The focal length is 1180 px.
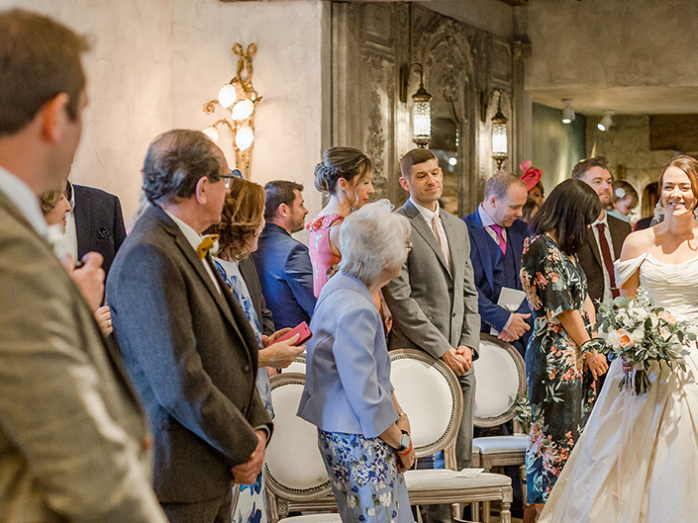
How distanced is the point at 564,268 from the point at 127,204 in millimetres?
3797

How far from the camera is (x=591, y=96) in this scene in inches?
546

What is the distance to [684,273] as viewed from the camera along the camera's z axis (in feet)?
17.2

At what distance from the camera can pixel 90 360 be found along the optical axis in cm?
174

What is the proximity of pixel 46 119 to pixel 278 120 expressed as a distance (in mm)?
7191

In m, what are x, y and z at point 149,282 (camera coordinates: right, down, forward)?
(-0.50, 0.05, 2.98)

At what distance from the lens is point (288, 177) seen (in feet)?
28.9

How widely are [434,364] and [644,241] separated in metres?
1.16

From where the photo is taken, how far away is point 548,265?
5589 millimetres

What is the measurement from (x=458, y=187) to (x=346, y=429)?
7790mm

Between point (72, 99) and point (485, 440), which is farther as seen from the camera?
point (485, 440)

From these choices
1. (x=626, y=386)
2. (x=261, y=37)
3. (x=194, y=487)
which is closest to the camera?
(x=194, y=487)

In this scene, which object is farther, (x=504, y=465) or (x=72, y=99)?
(x=504, y=465)

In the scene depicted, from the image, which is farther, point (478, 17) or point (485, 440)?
point (478, 17)

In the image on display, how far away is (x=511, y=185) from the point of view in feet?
23.6

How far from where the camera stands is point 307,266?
587 centimetres

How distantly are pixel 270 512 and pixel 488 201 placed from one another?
11.0ft

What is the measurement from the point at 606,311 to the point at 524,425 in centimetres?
141

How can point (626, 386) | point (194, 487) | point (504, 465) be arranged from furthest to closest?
point (504, 465) → point (626, 386) → point (194, 487)

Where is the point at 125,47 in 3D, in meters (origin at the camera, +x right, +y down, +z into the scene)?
(-1.59, -1.52, 8.38)

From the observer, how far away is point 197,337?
10.0 feet

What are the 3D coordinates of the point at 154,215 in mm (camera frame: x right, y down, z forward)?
(-516, -124, 3145)

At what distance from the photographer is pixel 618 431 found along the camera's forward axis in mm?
5085
